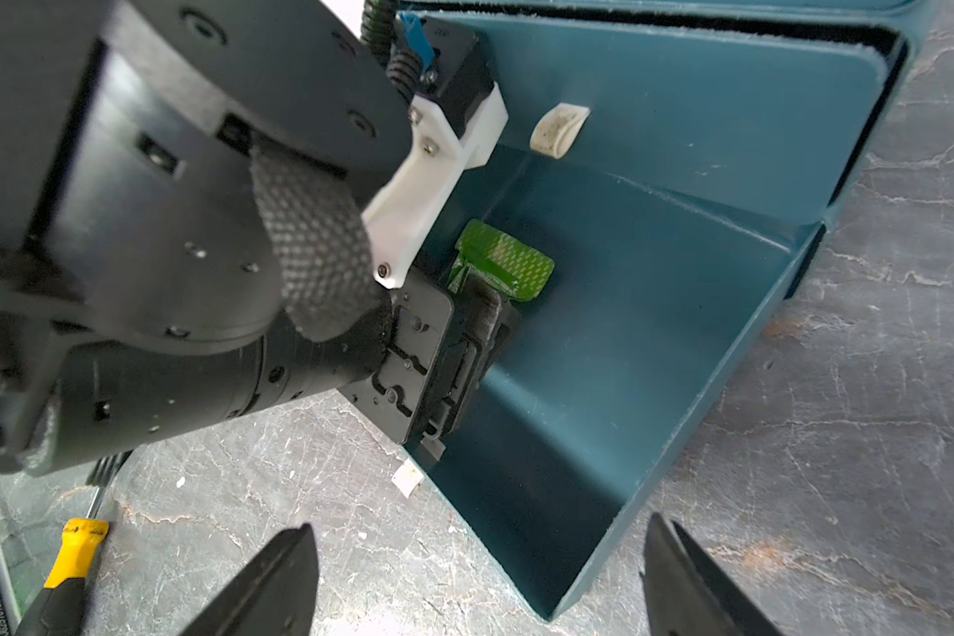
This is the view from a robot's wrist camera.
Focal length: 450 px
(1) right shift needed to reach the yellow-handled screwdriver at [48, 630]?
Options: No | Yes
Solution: No
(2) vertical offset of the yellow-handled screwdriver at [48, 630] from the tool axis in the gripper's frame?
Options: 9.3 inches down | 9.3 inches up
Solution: 9.3 inches down
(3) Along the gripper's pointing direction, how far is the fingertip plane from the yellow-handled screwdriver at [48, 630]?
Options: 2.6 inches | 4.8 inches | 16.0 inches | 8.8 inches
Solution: 4.8 inches
